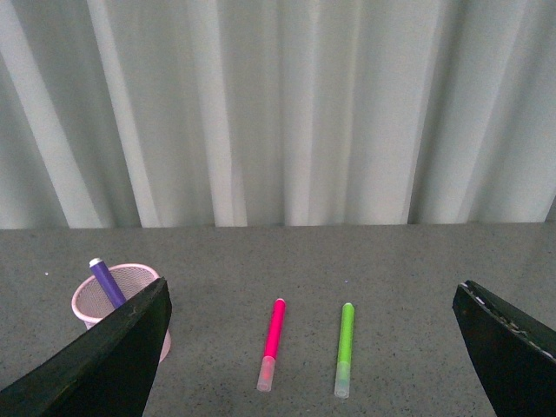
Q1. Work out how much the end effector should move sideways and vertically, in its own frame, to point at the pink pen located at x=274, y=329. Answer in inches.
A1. 0.5 inches left / 10.9 inches down.

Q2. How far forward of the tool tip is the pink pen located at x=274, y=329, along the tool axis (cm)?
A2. 22.7 centimeters.

